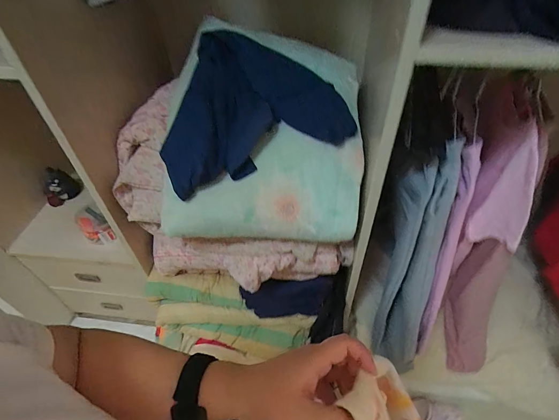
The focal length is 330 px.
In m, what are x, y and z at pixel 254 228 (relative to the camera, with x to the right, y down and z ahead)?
(-0.050, 0.037, 0.667)

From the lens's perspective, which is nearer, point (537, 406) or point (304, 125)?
point (304, 125)

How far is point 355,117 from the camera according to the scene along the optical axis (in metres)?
0.706

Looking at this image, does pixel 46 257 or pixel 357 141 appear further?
pixel 46 257

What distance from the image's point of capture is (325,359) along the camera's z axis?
312 mm

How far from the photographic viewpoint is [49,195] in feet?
3.460

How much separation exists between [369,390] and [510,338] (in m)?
1.027

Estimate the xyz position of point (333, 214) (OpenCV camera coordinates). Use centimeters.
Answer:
(10.8, 0.9, 67.0)

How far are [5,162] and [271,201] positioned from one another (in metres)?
0.872

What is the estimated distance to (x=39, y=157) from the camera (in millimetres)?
984

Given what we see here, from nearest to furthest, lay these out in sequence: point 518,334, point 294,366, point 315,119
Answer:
point 294,366 < point 315,119 < point 518,334

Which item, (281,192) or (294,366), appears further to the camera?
(281,192)

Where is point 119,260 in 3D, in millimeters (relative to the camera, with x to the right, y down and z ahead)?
(-457, 143, 947)

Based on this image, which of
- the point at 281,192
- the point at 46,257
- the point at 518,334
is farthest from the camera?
the point at 518,334

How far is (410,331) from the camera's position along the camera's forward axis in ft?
2.885

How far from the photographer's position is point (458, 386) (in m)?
1.045

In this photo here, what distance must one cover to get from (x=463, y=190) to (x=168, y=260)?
2.347 ft

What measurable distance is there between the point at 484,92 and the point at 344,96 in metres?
0.281

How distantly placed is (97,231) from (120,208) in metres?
0.232

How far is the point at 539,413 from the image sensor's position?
1.057 meters

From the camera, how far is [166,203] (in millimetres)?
632

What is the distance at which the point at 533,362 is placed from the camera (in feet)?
3.338

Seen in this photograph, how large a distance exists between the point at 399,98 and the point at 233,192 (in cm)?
34.8
